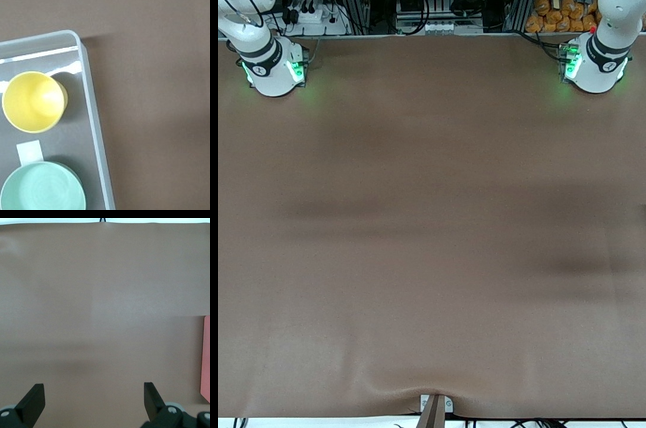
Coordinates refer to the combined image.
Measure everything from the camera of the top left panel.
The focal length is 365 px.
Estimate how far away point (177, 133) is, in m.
0.537
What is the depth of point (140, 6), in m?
0.525
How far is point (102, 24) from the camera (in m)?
0.527
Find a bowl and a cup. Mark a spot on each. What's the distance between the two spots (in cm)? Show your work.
Bowl: at (42, 203), depth ≈ 54.3 cm
Cup: at (33, 101), depth ≈ 51.7 cm
Gap across the image ≈ 15.4 cm
Depth gap = 54.3 - 51.7 = 2.6 cm
Total distance = sqrt(gap across the image^2 + depth gap^2) = sqrt(15.4^2 + 2.6^2) = 15.6 cm
